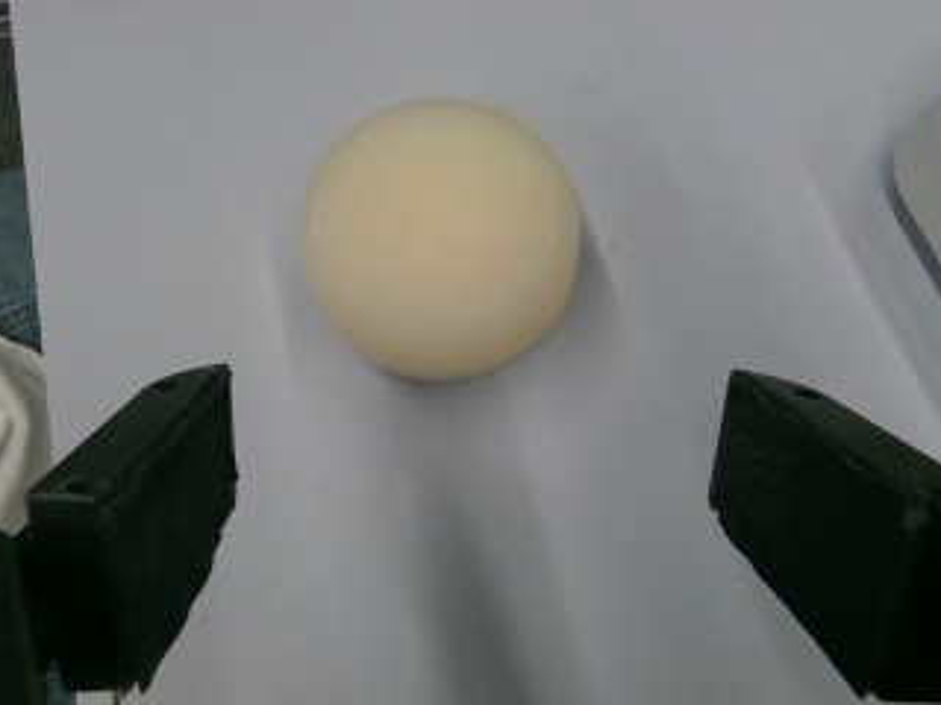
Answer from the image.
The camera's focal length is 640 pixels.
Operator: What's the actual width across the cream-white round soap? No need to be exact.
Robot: about 6 centimeters
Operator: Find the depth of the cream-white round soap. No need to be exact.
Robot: about 14 centimeters
